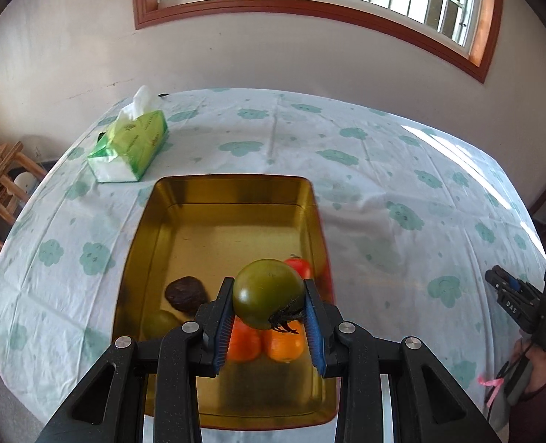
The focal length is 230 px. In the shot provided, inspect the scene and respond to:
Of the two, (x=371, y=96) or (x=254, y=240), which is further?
(x=371, y=96)

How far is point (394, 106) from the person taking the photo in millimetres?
781

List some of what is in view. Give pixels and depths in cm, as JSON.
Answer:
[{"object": "gold tin", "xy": [144, 234], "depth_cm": 20.3}, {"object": "green tomato", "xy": [266, 293], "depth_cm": 9.4}]

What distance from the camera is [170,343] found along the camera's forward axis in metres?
0.06

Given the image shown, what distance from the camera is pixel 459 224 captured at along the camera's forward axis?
0.29 metres

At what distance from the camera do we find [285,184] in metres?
0.25

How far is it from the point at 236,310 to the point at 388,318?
181 mm

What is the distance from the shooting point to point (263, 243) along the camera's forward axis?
0.25 metres

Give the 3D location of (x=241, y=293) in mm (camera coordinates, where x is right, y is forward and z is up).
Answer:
(-14, 97, -32)

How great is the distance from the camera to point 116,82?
728mm

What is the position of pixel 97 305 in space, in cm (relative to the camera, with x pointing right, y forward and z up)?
(-19.3, 18.2, -9.2)

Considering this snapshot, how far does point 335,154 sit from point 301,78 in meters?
0.60

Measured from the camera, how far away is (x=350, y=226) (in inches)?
10.59

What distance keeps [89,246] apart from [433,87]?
119.5cm

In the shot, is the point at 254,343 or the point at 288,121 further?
the point at 288,121

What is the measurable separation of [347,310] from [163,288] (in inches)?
7.39

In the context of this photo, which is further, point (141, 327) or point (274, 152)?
point (274, 152)

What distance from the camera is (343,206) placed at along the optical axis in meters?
0.29
